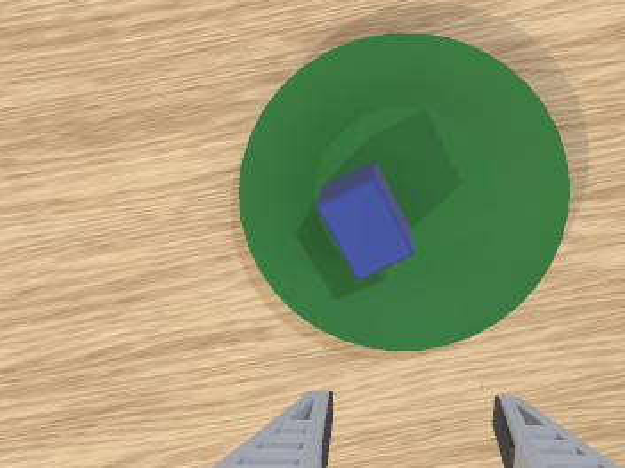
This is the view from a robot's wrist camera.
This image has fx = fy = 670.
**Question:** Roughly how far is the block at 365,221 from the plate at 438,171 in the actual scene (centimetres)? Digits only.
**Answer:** 5.2

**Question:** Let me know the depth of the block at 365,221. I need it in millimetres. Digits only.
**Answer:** 294

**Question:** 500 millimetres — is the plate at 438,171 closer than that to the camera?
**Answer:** yes

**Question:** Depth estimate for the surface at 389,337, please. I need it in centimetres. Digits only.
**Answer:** 33.8

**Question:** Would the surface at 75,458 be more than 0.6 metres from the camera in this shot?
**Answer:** no

